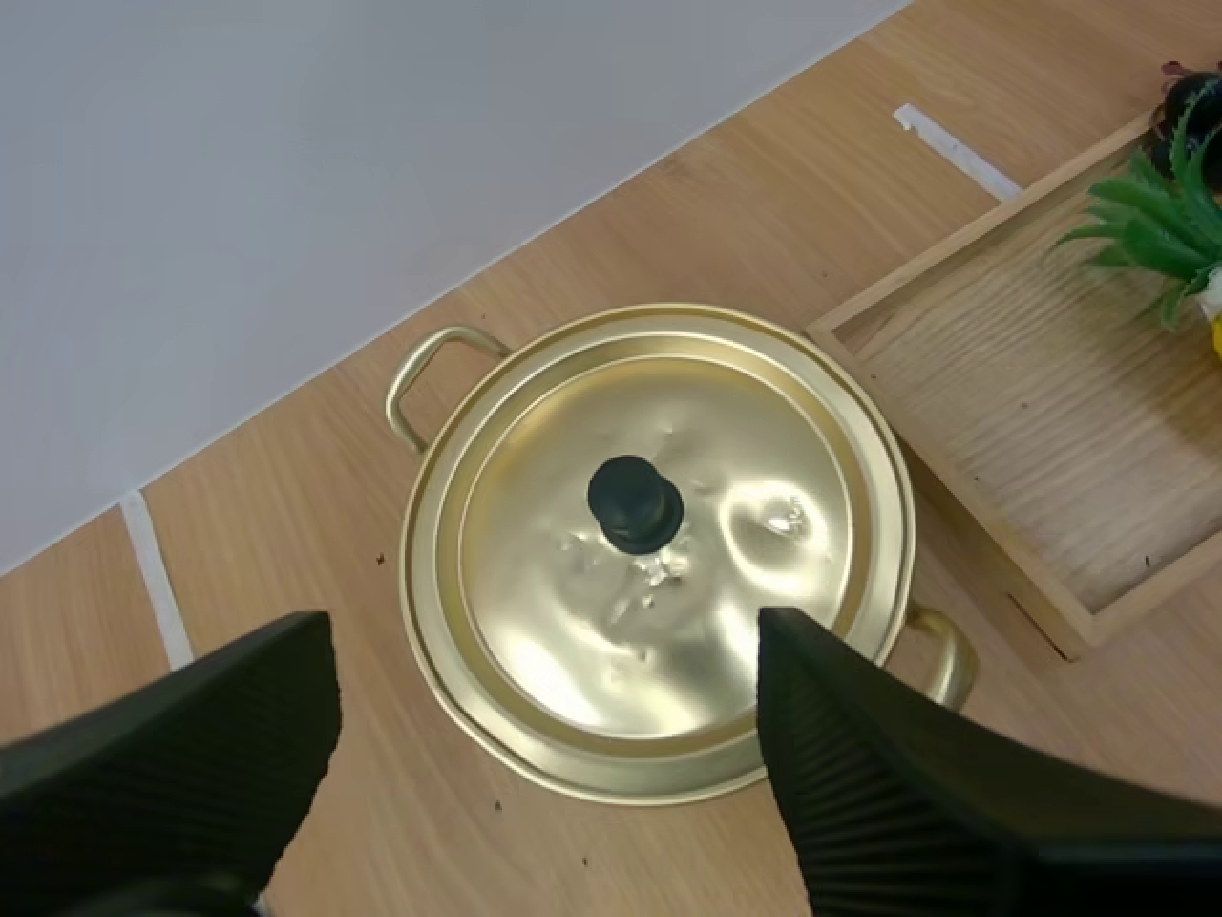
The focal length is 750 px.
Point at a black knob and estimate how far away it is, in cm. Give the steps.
Pixel: (634, 501)
Opposite edges: (604, 535), (664, 476)
Size in the image = sqrt((664 - 604)**2 + (535 - 476)**2) = 84 px
True size ~ 2.5 cm
Distance from the camera = focal length * true size / size in the image = 750 * 2.5 / 84 = 22.3 cm
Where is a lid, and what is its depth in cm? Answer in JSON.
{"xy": [745, 516], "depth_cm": 23.7}
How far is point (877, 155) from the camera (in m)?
0.376
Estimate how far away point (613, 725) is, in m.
0.226
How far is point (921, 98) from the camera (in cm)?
38.4
